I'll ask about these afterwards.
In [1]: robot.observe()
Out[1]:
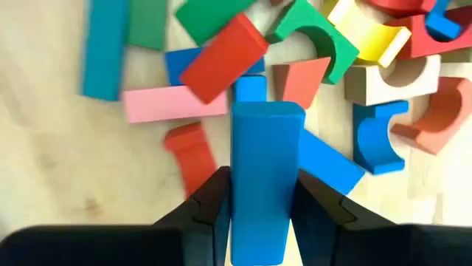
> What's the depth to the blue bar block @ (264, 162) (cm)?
About 8.5 centimeters from the camera.
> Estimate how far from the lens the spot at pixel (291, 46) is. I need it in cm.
I'd estimate 19.3 centimeters.
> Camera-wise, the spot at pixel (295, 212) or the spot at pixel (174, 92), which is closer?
That would be the spot at pixel (295, 212).
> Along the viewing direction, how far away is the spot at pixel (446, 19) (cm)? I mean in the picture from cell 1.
17.3 centimeters, roughly.
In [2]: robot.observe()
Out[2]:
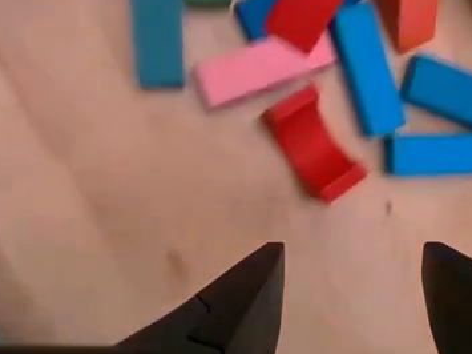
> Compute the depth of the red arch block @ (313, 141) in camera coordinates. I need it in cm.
Estimated at 24.0 centimeters.
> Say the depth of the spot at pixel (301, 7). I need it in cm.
The depth is 22.8 centimeters.
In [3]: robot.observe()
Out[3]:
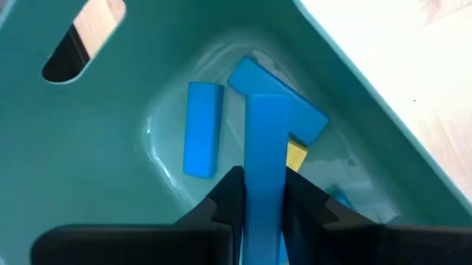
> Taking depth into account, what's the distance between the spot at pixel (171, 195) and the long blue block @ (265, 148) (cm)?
Looks like 15.9 centimeters.
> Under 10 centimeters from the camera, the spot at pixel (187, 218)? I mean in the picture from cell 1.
Yes
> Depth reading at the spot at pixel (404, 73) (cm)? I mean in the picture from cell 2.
Somewhere near 25.5 centimeters.
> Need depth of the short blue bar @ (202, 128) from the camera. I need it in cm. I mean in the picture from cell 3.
Its depth is about 18.8 centimeters.
